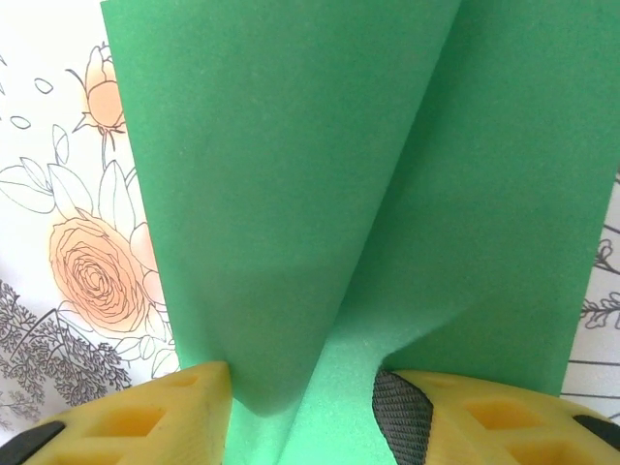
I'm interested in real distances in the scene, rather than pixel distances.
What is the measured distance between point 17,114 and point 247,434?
9.9 cm

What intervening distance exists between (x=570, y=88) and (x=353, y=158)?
0.033 metres

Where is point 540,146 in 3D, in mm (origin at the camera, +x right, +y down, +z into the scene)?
(34, -13, 57)

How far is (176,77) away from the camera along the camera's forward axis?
70mm

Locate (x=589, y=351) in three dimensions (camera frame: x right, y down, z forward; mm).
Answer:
(47, 20, 63)

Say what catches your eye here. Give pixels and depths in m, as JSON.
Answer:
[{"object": "paper", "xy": [291, 195], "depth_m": 0.072}]

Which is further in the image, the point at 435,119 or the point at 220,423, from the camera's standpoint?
the point at 220,423

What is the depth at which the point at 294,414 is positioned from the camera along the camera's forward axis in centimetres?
9.7

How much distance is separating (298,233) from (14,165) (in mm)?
79

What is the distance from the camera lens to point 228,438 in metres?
0.105

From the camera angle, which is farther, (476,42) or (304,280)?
(304,280)

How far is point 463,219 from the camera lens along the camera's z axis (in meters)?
0.065

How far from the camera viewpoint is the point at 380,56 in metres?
0.059

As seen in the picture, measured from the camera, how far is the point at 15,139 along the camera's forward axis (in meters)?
0.092

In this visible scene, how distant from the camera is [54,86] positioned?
82 mm

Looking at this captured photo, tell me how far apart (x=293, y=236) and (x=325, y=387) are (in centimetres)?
3.9

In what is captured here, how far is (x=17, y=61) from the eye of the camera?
8.3cm

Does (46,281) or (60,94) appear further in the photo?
(46,281)
